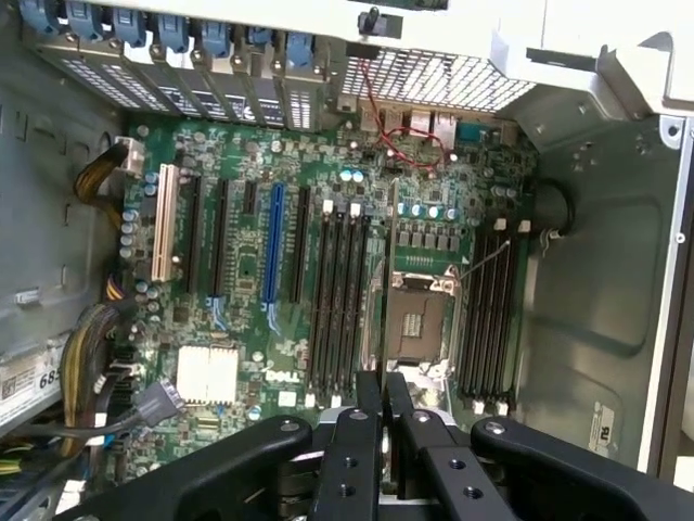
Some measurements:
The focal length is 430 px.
How far into the scene is the motherboard at column 272, row 272, counting from the camera, in cm?
33.1 centimetres
How far into the scene is pixel column 403, row 100, counting from the camera, in cm?
30.2 centimetres
How far into the scene is pixel column 397, row 271, counting from the camera, in cm?
34.6 centimetres
